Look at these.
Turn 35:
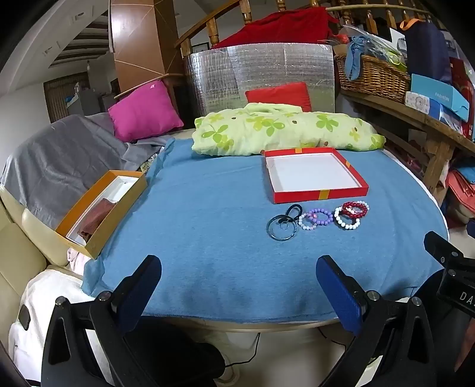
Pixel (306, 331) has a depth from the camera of 51.3 cm.
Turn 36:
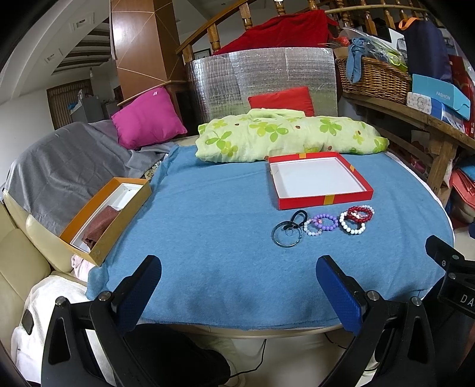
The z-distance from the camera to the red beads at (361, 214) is 36.3 cm.
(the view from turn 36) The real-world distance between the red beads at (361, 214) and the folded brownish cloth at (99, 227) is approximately 71.1 cm.
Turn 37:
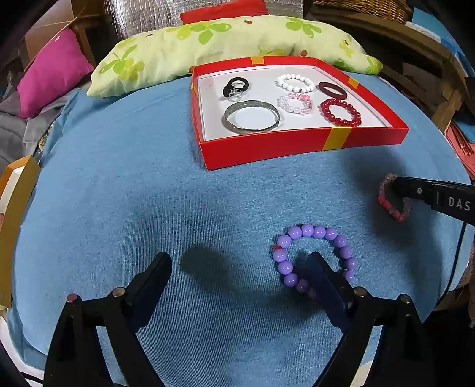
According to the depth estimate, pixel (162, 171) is 16.8 cm from the camera.
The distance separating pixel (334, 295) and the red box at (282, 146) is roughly 12.1 cm.
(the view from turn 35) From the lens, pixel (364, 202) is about 37.7 cm away.
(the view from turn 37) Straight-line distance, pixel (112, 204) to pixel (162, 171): 6.2 cm.
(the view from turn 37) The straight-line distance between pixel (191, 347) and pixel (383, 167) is 24.2 cm.
